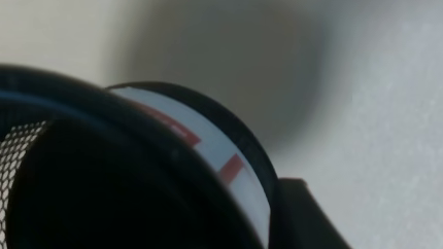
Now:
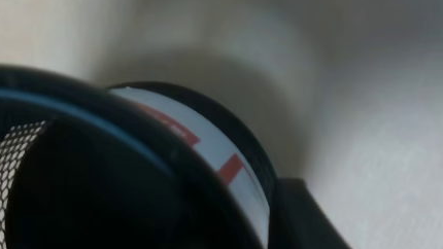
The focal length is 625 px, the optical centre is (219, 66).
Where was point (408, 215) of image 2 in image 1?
[412, 231]
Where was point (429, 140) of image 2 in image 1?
[429, 172]
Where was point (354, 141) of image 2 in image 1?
[369, 174]
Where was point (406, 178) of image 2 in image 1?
[411, 202]
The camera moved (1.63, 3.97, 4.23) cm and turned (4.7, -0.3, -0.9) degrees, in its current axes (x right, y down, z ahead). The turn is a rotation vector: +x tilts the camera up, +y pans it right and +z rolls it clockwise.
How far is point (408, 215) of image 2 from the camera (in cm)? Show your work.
Match in image 1: (412, 231)
Lens distortion: small
Without the rotation = (412, 231) rotated by (-4.7, 0.3, 0.9) degrees = (418, 291)
Disparity in y = 291 - 215 = 76 px
Pixels from centre = 291 - 66 = 225 px
Depth = (focal length × move down - pixels from centre × move ahead) / disparity = (625 × 3.97 - 225 × 4.23) / 76 = (2481.25 - 951.75) / 76 = 1529.5 / 76 = 20.1 cm
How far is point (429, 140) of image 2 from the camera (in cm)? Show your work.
Match in image 1: (429, 172)
Lens distortion: small
Without the rotation = (429, 172) rotated by (-4.7, 0.3, 0.9) degrees = (434, 229)
Disparity in y = 229 - 140 = 89 px
Pixels from centre = 229 - 66 = 163 px
Depth = (focal length × move down - pixels from centre × move ahead) / disparity = (625 × 3.97 - 163 × 4.23) / 89 = (2481.25 - 689.49) / 89 = 1791.76 / 89 = 20.1 cm
